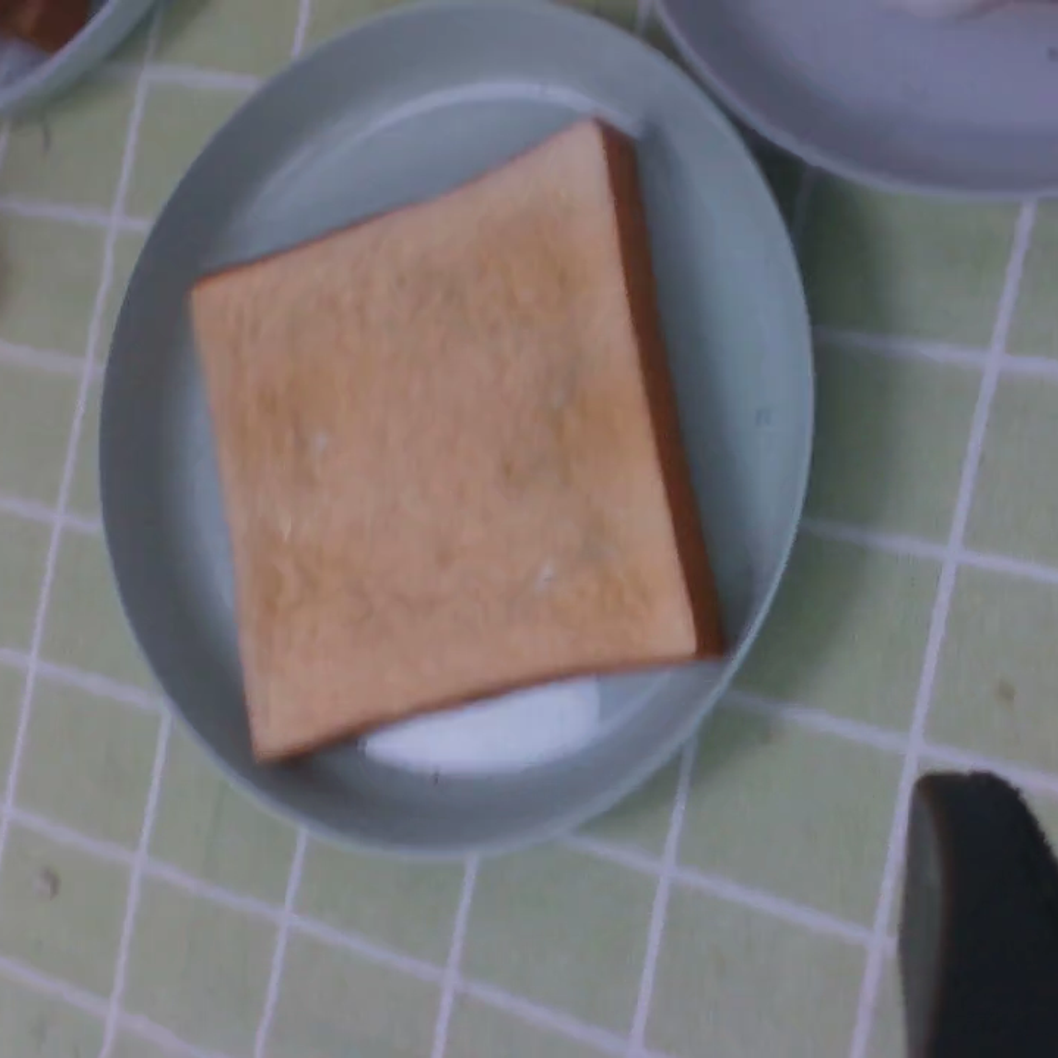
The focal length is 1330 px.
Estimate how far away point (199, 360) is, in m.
0.352
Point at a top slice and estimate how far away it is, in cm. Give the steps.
Location: (459, 501)
Edge pixels: (399, 210), (488, 694)
Apparent size = sqrt((488 - 399)^2 + (694 - 210)^2) = 492 px
Actual size ≈ 11.7 cm
Depth = focal length * actual size / apparent size = 1330 * 11.7 / 492 = 31.6 cm
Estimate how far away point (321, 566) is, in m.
0.314
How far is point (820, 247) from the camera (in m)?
0.296
